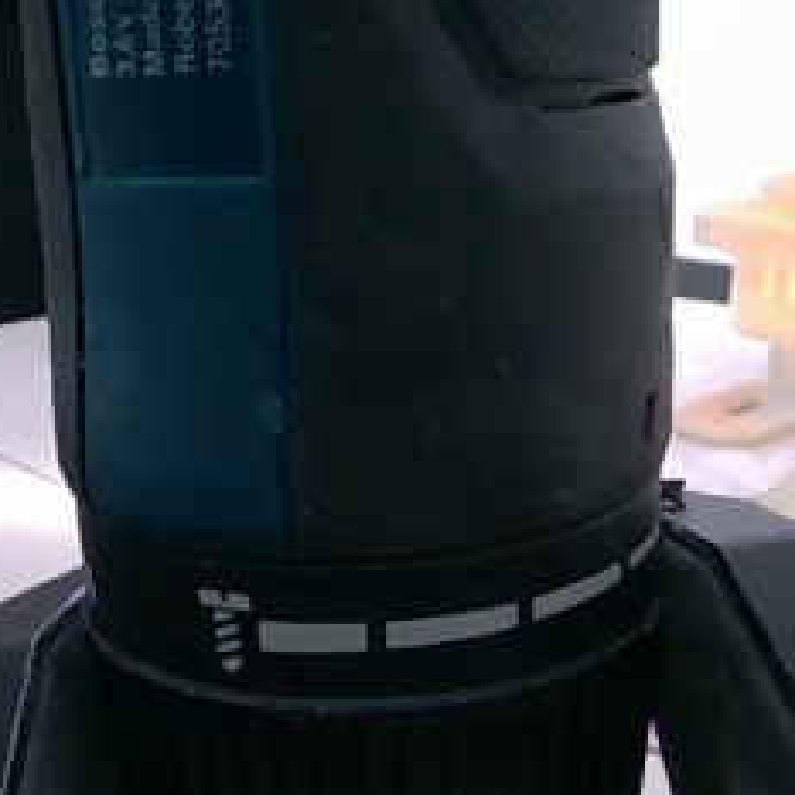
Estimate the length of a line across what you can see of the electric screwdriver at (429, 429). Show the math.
Physical size ≈ 3.6 cm
Opposite edges: (58, 438), (665, 424)
Apparent size = √((665 − 58)² + (438 − 424)²) = 607 px
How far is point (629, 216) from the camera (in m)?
0.07
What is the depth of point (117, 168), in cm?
7.1
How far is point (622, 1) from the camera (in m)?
0.07
